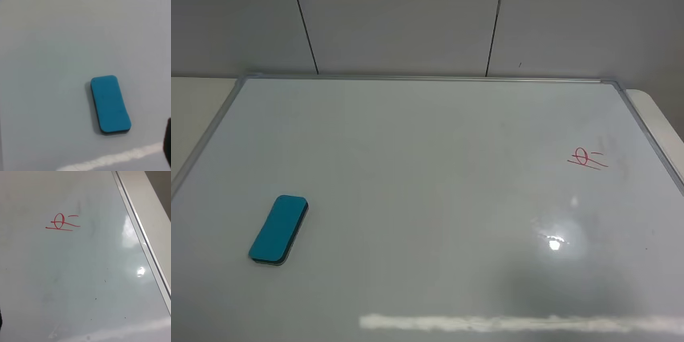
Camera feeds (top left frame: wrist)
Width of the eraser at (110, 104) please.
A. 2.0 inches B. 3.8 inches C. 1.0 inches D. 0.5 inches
A.
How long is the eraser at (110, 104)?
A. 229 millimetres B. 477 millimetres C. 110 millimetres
C.
